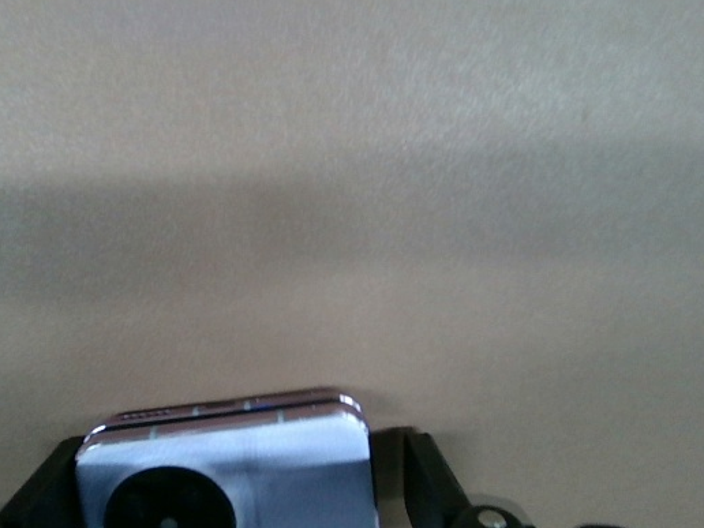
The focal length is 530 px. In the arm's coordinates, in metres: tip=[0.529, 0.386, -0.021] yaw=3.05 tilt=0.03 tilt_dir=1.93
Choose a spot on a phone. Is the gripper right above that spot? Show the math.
Phone: pixel (227, 495)
Going straight down, the gripper lands at: (249, 444)
Gap right in the image ≈ -0.004 m
Gap up in the image ≈ 0.007 m, ignoring height (the point only appears below the landing spot because of the viewpoint)
Image right, in the arm's axes = (cos(yaw), sin(yaw)) = (cos(3.05), sin(3.05)) = (-0.996, 0.091)
Image up, in the arm's axes = (-sin(yaw), cos(yaw)) = (-0.091, -0.996)
Move = gap right × image right + gap up × image up = -0.004 × (-0.996, 0.091) + 0.007 × (-0.091, -0.996) = (0.003, -0.007) m
Goal = tip + move = (0.529, 0.386) + (0.003, -0.007) = (0.532, 0.379) m
Length of the move = √(0.003² + (-0.007)²) = 0.008 m
Lined up (within 0.02 m)? 0.008 < 0.02, so yes
